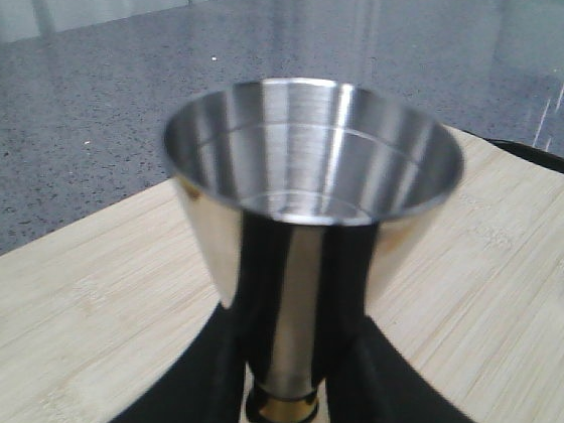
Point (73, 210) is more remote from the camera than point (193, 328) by 0.084 m.
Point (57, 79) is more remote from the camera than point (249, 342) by 0.322 m.
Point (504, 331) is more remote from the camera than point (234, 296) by 0.115 m.
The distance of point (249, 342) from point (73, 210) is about 0.215 m.
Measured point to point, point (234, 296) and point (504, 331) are 0.152 m apart.
